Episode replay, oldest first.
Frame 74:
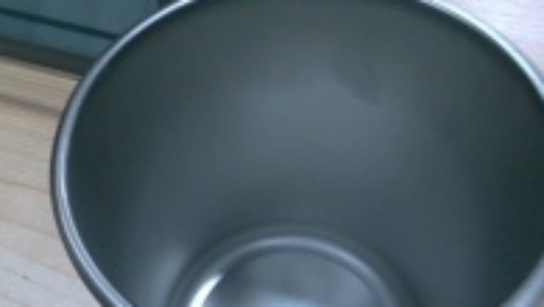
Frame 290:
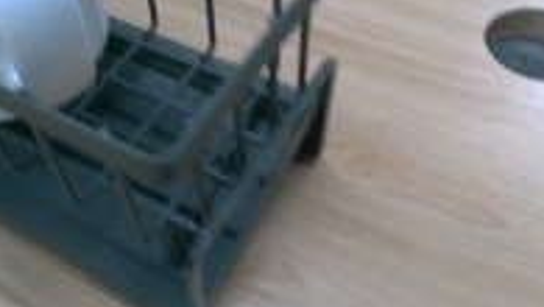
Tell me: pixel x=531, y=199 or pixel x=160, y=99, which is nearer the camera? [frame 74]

Pixel x=531, y=199

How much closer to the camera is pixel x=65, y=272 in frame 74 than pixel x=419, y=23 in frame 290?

4.2 inches

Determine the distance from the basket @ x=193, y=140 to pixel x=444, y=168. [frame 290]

5.8 inches

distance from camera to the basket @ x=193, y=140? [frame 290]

5.2 inches

